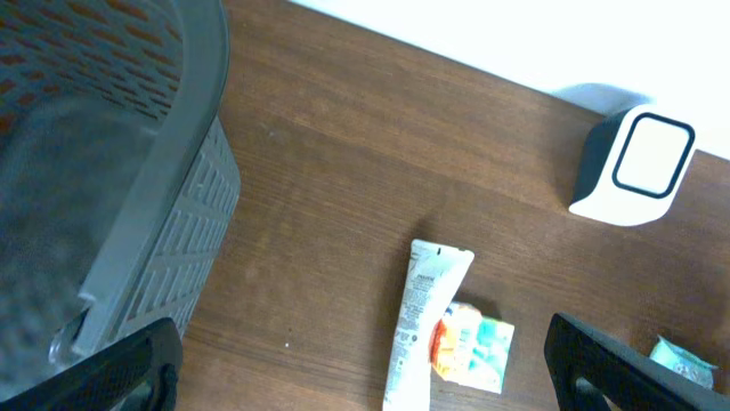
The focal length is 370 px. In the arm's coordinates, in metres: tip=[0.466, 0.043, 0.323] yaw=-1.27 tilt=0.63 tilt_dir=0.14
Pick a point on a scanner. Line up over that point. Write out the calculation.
Scanner: at (633, 166)
Where the gripper would land: (331, 282)
Gap right in the image ~ 0.326 m
Gap up in the image ~ 0.128 m
Image right, in the arm's axes = (cos(yaw), sin(yaw)) = (cos(-1.27), sin(-1.27)) = (0.296, -0.955)
Image up, in the arm's axes = (-sin(yaw), cos(yaw)) = (0.955, 0.296)
Move = gap right * image right + gap up * image up = 0.326 * (0.296, -0.955) + 0.128 * (0.955, 0.296) = (0.219, -0.273) m
Goal = tip + move = (0.466, 0.043) + (0.219, -0.273) = (0.685, -0.230) m
Length of the move = sqrt(0.219**2 + (-0.273)**2) = 0.350 m
Already lined up (within 0.02 m)? 0.350 >= 0.02, so no
